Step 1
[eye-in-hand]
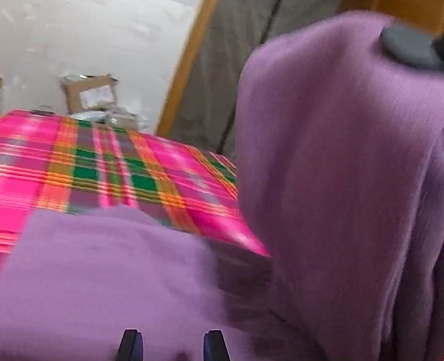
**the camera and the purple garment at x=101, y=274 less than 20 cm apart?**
Yes.

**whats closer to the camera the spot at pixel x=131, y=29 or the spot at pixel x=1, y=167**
Measured from the camera, the closer of the spot at pixel x=131, y=29 and the spot at pixel x=1, y=167 is the spot at pixel x=1, y=167.

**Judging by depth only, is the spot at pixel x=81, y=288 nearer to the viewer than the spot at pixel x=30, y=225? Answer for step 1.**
Yes.

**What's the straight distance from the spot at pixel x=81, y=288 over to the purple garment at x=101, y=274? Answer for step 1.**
distance from the spot at pixel x=81, y=288 to the purple garment at x=101, y=274 is roughly 1.4 cm

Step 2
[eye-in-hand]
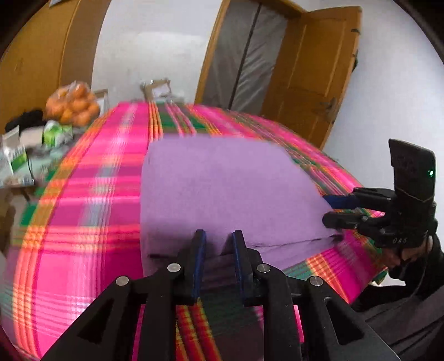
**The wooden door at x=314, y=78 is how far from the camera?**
From the lens, the wooden door at x=314, y=78 is about 101.9 cm away.

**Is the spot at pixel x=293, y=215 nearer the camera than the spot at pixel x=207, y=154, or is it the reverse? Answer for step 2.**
Checking the spot at pixel x=293, y=215 against the spot at pixel x=207, y=154, the one with less depth is the spot at pixel x=293, y=215.

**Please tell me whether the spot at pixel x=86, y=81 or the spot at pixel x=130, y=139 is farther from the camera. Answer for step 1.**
Comparing the spot at pixel x=86, y=81 with the spot at pixel x=130, y=139, the object at greater depth is the spot at pixel x=86, y=81.

